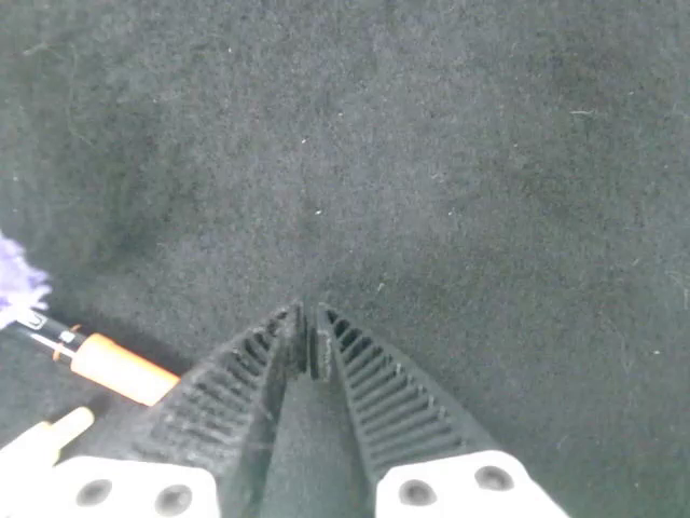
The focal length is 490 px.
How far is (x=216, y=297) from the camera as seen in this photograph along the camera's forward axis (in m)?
0.136

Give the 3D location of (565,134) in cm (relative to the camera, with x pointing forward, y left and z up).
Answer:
(14.7, -6.8, 3.5)

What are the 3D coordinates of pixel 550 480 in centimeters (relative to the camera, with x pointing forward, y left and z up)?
(14.0, -6.0, -6.5)

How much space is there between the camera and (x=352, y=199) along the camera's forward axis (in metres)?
0.141

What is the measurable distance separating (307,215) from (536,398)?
3.32 inches

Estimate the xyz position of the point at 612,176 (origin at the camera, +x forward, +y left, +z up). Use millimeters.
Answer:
(148, -82, 23)

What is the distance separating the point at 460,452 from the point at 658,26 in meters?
0.148

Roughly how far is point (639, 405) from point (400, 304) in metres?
0.077

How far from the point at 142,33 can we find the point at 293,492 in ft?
0.442

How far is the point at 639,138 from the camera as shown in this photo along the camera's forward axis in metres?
0.149

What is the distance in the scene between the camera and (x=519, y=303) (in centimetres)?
14.3

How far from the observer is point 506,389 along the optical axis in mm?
141

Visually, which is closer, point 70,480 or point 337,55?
point 70,480

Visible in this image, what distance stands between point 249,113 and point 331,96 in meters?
0.024

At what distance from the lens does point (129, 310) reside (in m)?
0.134

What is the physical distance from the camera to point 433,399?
92mm

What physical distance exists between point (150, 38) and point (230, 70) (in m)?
0.024

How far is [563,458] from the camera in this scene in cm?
14.1

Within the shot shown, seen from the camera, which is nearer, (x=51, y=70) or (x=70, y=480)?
(x=70, y=480)

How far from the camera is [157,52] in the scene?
13.9 centimetres
